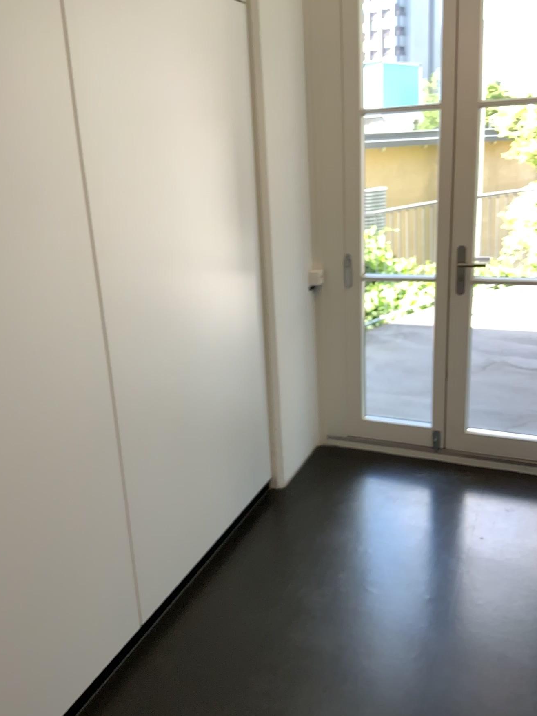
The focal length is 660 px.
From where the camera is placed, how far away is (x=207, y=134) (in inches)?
94.9

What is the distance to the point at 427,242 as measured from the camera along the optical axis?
10.2 ft

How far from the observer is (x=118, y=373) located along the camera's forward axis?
2.02 m

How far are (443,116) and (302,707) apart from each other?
7.91ft

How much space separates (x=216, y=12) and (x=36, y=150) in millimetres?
1128

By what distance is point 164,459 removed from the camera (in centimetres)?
231

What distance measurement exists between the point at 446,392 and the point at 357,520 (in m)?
0.84

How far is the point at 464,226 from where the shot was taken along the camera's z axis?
3.06m

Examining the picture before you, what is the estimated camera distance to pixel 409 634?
2203mm

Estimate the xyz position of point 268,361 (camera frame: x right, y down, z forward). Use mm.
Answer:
(1, 16, 3057)

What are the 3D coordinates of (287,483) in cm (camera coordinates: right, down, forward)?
(9, 63, 329)

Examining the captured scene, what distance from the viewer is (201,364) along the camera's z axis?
2512 millimetres

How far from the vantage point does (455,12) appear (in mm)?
2773

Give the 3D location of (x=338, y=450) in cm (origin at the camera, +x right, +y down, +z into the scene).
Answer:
(39, 50, 359)

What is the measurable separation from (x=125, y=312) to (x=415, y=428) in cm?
198

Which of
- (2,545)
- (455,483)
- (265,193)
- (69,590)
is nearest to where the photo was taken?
(2,545)

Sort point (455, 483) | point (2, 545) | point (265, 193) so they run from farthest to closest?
point (455, 483) > point (265, 193) > point (2, 545)

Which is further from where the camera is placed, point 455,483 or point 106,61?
point 455,483

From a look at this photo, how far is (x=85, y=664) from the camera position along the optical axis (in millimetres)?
1979

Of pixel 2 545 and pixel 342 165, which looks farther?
pixel 342 165

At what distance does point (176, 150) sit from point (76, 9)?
0.59m

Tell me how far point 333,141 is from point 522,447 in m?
1.76

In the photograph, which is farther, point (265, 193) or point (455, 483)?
point (455, 483)
